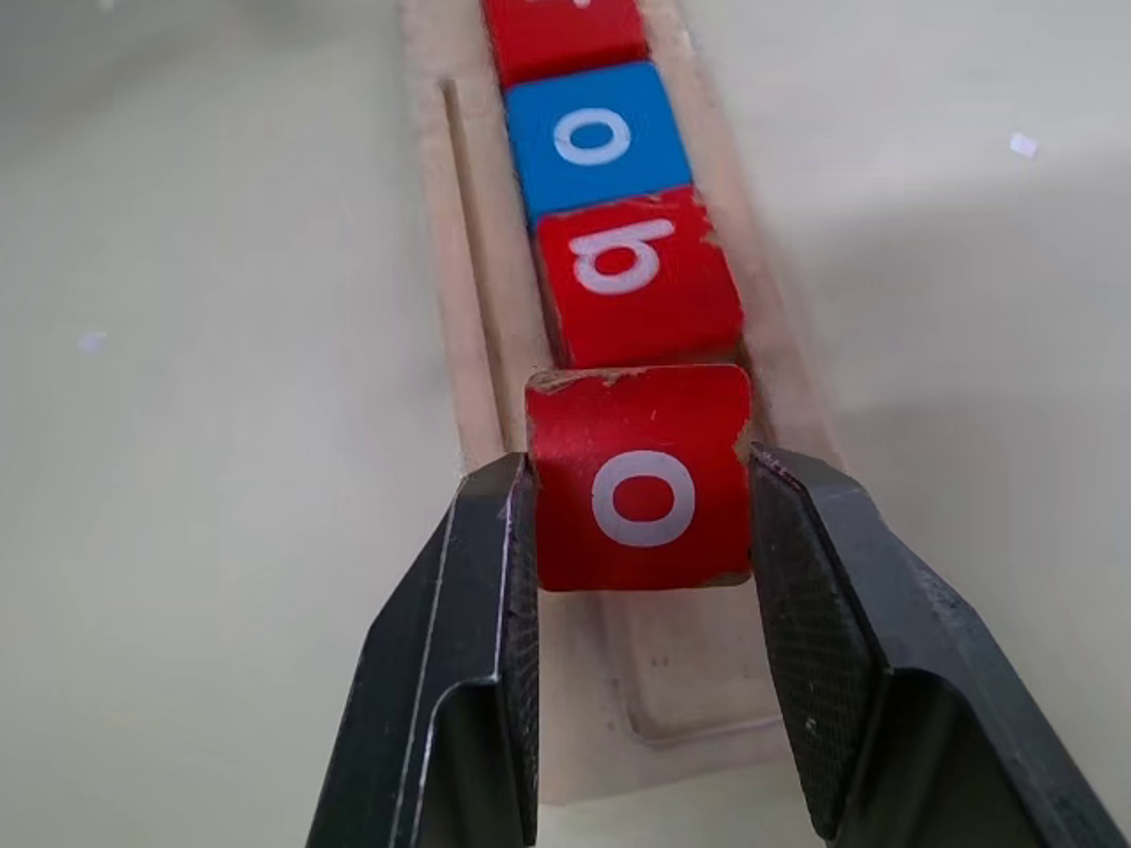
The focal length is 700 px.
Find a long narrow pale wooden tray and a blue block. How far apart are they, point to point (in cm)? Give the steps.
Long narrow pale wooden tray: at (658, 693), depth ≈ 10.3 cm
Blue block: at (594, 133), depth ≈ 13.0 cm
Offset across the image ≈ 9.5 cm
Depth offset = 13.0 - 10.3 = 2.7 cm
Distance = √(offset across the image² + depth offset²) = √(9.5² + 2.7²) = 9.9 cm
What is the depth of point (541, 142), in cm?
13.1
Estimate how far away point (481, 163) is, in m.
0.134
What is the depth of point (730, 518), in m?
0.096
